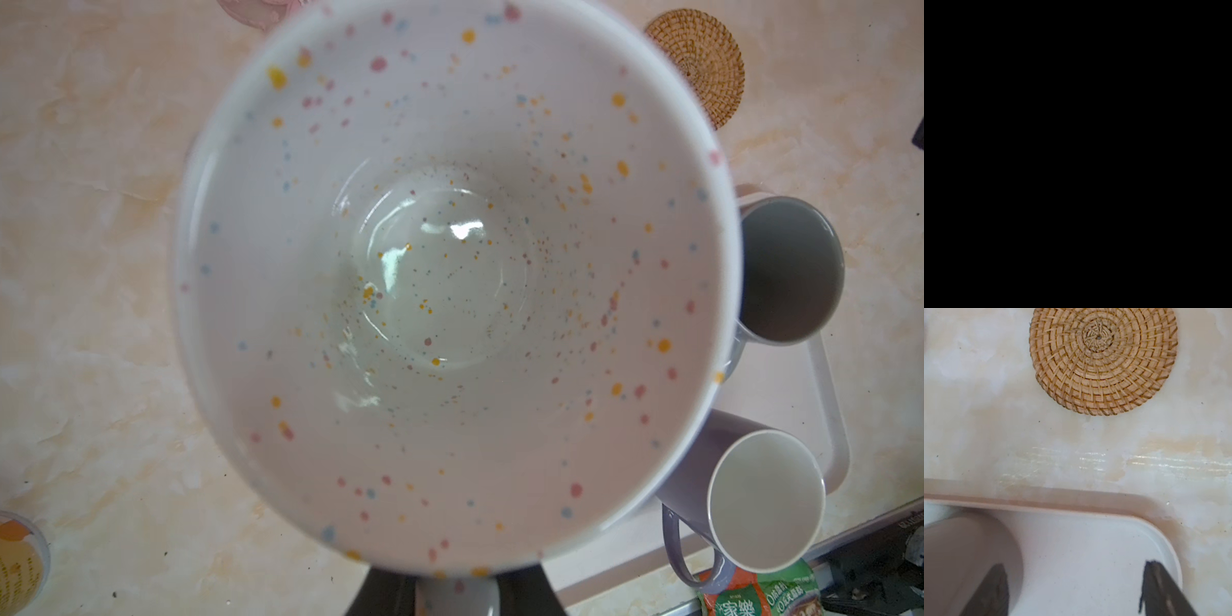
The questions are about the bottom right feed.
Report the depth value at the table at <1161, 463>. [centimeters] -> 23.5 cm.
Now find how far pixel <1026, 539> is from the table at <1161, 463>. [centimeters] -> I'd say 10.6 cm.
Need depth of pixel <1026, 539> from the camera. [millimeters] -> Roughly 245 mm from the viewpoint.
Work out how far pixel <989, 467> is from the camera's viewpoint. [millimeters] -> About 249 mm from the camera.
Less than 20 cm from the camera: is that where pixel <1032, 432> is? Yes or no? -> No
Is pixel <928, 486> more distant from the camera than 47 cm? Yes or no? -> No
